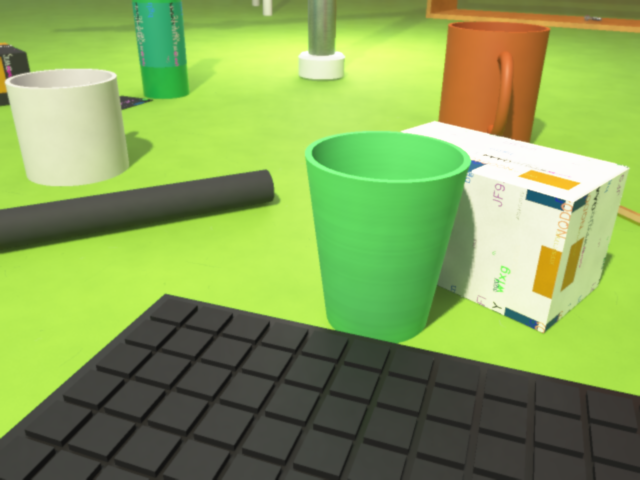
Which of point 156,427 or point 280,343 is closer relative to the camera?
point 156,427

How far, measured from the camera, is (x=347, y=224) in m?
0.244

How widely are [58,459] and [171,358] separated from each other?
0.059m

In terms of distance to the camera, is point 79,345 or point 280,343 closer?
point 280,343

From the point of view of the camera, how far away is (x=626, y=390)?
249 millimetres

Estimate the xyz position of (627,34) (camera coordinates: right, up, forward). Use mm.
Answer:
(774, 517, 1435)

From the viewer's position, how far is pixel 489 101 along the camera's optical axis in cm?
51.0

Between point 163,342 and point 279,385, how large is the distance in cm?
5.9

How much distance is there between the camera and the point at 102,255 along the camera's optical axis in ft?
1.164

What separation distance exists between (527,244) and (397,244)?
7.5 cm

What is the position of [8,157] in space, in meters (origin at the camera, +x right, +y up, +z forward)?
(-0.285, 0.075, 0.522)

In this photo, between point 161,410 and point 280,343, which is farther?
point 280,343

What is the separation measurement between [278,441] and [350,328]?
88 millimetres

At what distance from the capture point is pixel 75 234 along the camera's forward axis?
369 mm

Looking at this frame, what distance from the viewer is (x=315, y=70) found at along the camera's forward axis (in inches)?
33.25

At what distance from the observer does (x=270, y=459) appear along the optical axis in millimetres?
193

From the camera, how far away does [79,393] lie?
219 millimetres
